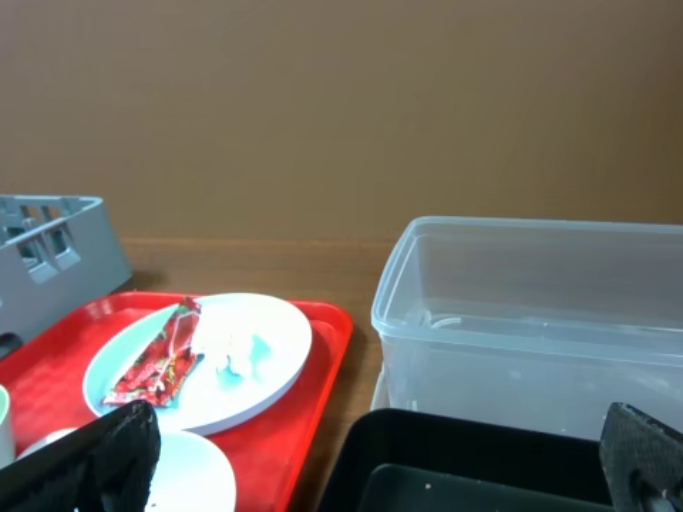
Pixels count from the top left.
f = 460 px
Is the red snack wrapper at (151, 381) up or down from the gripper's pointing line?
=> It's down.
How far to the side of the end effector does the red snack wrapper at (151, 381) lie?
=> My estimate is 187mm to the left.
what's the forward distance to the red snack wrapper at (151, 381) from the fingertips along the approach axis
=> About 224mm, forward only.
